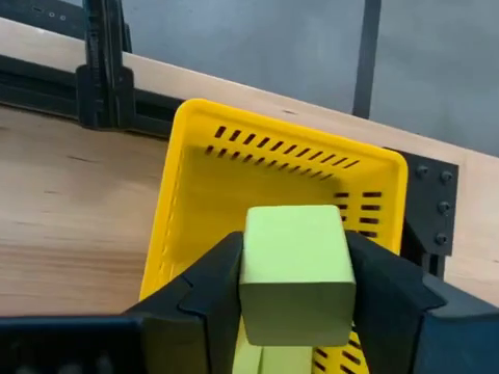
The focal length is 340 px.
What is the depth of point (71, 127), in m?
0.172
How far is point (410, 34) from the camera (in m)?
1.363
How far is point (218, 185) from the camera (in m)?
0.191
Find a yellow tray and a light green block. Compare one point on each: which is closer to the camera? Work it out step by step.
Yellow tray: pixel (248, 160), depth ≈ 19.1 cm
Light green block: pixel (296, 287), depth ≈ 8.5 cm
Comparison: 8.5 < 19.1
Closer: light green block
